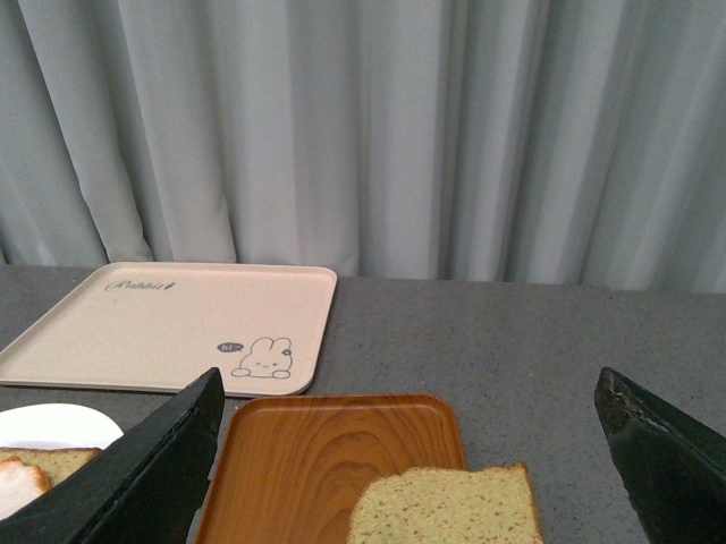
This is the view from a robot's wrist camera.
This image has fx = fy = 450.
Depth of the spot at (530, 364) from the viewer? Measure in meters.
0.521 meters
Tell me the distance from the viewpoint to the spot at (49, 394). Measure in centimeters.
49.0 centimeters
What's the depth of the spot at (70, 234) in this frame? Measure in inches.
26.7 inches
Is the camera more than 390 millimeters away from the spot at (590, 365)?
yep
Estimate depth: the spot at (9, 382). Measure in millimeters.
498 millimeters
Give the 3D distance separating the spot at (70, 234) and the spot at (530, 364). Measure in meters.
0.677 meters
